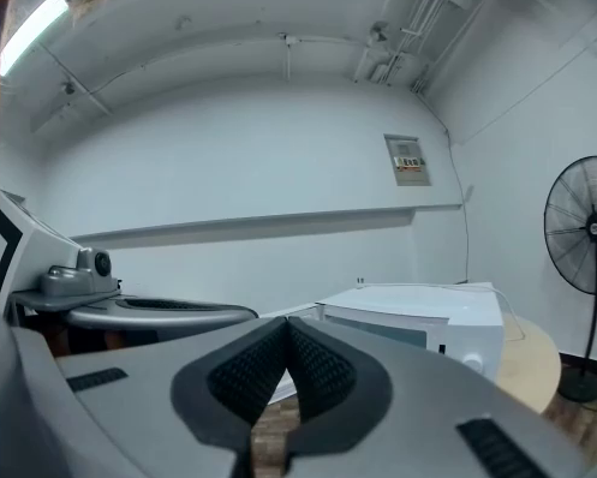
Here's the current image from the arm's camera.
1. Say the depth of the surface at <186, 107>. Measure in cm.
Roughly 136.8 cm from the viewpoint.
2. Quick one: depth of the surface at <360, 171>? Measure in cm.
It's roughly 146.4 cm from the lens.
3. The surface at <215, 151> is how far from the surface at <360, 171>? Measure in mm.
approx 1262 mm
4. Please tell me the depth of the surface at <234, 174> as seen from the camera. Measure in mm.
It's roughly 1351 mm from the lens.
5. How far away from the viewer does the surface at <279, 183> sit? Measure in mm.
Roughly 1381 mm.
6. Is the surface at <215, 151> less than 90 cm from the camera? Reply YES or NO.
NO.
